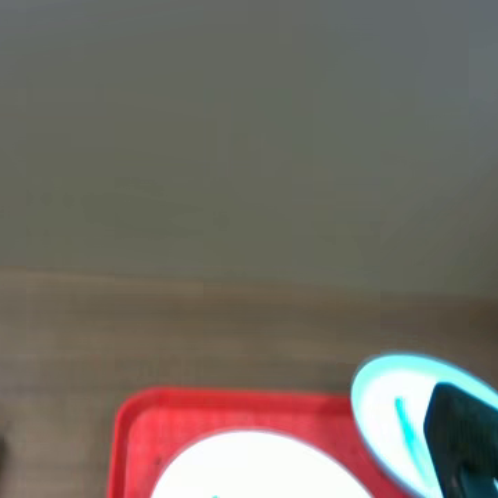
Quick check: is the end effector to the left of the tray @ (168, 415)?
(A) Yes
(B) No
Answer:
B
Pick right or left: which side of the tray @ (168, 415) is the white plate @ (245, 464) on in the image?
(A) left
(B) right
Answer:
B
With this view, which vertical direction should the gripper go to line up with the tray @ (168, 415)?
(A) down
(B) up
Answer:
A
